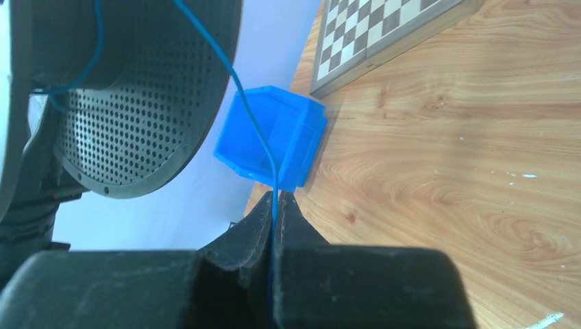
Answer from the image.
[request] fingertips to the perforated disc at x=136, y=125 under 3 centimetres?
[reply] no
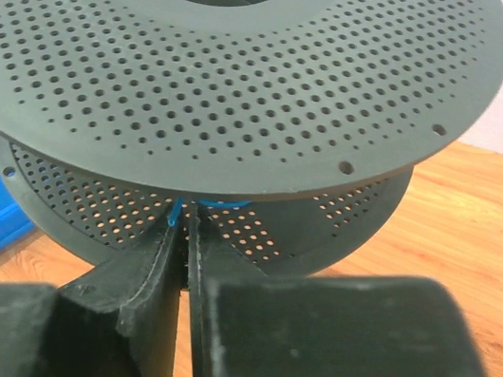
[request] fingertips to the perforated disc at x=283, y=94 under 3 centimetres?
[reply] no
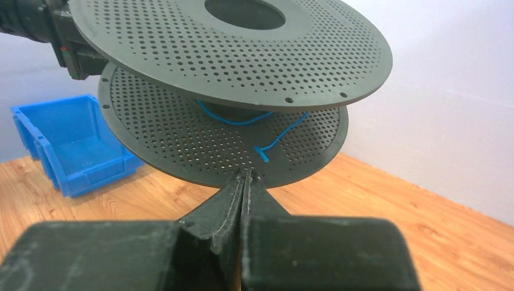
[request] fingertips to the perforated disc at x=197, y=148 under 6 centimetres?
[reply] yes
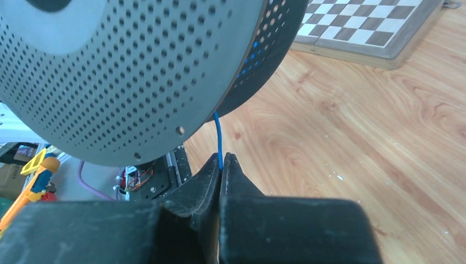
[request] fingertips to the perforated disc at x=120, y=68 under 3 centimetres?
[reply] no
